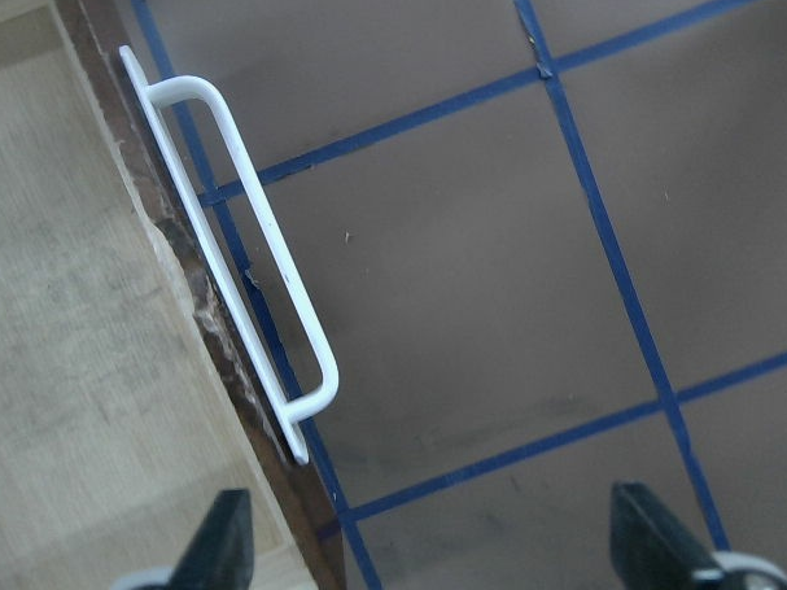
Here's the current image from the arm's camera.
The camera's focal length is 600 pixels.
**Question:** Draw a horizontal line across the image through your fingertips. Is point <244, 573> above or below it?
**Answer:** Point <244, 573> appears below the fingertips in the image.

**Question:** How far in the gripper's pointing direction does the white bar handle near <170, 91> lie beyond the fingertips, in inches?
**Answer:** 4.5 in more.

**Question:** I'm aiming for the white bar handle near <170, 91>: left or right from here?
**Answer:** Left, judging by the image.

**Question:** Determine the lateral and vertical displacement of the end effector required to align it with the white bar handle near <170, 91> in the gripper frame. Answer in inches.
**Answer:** Move 4.2 in left and 5.1 in up.

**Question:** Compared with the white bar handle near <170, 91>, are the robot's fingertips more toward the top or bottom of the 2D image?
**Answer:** The robot's fingertips are closer to the bottom edge than the white bar handle near <170, 91>.

